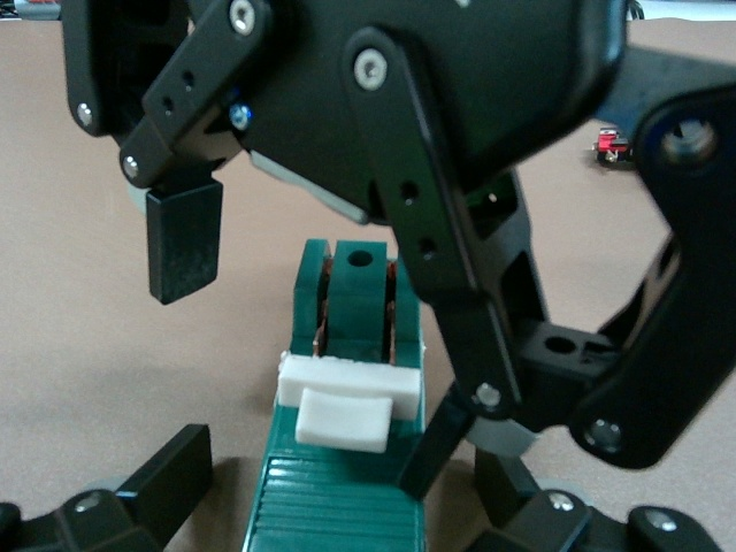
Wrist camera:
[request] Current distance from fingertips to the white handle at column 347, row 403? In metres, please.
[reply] 0.059
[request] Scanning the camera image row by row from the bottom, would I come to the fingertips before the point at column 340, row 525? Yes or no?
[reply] No
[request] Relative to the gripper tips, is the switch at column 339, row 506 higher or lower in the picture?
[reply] Lower
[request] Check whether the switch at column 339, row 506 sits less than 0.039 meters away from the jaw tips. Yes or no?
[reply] No
